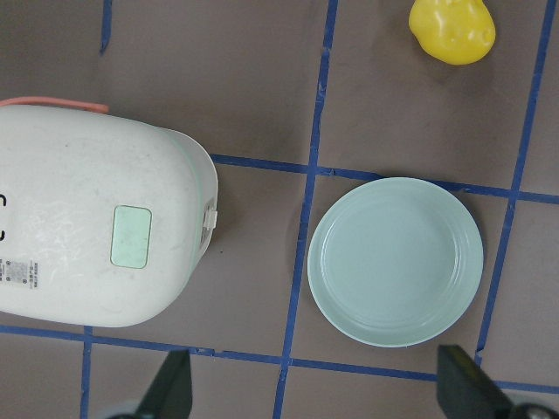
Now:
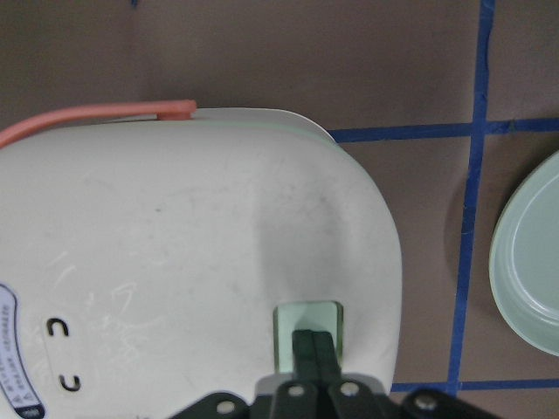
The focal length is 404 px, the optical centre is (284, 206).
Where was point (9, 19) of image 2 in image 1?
[18, 46]
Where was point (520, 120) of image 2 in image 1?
[338, 169]
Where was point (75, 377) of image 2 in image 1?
[2, 231]
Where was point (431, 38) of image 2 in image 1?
[285, 108]
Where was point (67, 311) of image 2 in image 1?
[8, 191]
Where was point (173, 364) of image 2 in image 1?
[57, 230]
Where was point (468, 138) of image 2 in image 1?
[305, 175]
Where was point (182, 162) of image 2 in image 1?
[83, 126]
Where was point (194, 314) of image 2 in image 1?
[73, 203]
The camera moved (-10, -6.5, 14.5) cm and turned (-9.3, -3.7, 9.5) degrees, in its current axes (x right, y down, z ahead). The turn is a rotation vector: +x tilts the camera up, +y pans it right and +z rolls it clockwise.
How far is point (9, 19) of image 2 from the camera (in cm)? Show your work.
In image 1: (18, 46)
Lens distortion: small
Corrected for the turn = (18, 46) rotated by (9.3, 3.7, -9.5) degrees = (8, 21)
Parallax in y = 21 - 19 = 2 px, too small to triangulate
Estimated depth: about 28.9 cm
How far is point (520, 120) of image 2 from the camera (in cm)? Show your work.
In image 1: (338, 169)
Lens distortion: small
Corrected for the turn = (338, 169) rotated by (9.3, 3.7, -9.5) degrees = (354, 90)
Parallax in x = 354 - 520 = -166 px
Pixels from centre = 354 - 284 = 70 px
Depth = (focal length * move right - pixels from centre * move ahead) / parallax = (404 * (-10) - 70 * 14.5) / (-166) = (-4040 - 1015) / (-166) = -5055 / (-166) = 30.5 cm
